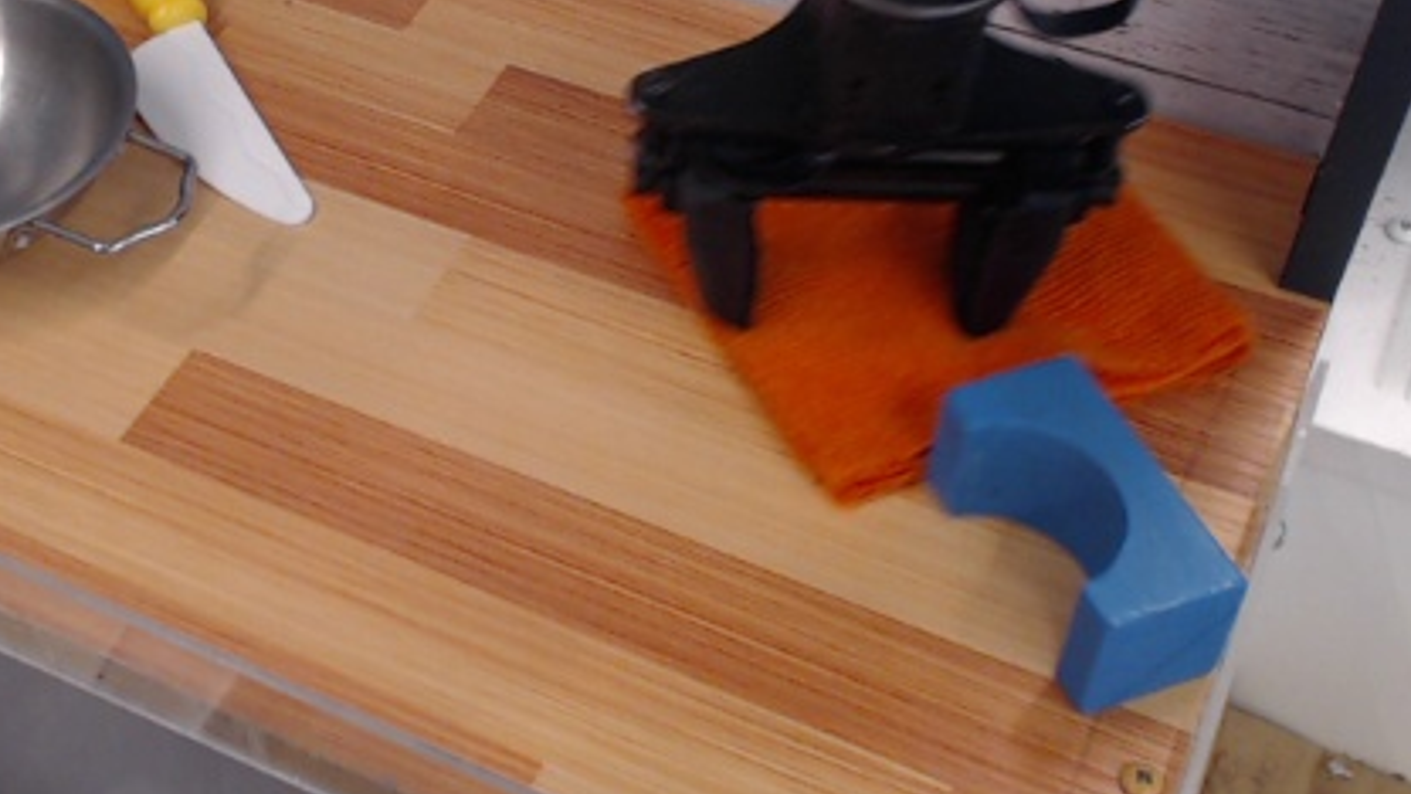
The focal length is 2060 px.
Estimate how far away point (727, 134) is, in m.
0.439
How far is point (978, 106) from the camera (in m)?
0.419
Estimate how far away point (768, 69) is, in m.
0.426
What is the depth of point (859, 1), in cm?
38.0
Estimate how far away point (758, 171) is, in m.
0.434
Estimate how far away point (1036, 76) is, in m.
0.425
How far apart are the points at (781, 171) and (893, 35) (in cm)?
5.0
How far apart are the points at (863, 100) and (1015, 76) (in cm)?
4.0
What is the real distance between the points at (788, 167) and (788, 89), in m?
0.019
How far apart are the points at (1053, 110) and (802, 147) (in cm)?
5.2
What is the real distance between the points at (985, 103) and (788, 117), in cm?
4.1
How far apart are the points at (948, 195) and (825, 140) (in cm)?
3.7
